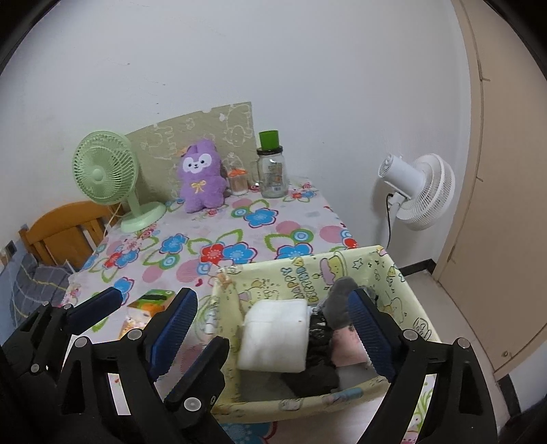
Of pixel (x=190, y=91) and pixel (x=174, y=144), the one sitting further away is pixel (x=174, y=144).
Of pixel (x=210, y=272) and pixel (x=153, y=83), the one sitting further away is pixel (x=153, y=83).
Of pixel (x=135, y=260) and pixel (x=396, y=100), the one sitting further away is pixel (x=396, y=100).
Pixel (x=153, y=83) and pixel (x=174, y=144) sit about 9.3 inches from each other.
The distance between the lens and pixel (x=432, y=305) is 37.1 inches.
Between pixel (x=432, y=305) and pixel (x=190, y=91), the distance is 61.6 inches.
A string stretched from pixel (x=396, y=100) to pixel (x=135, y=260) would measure 38.6 inches.
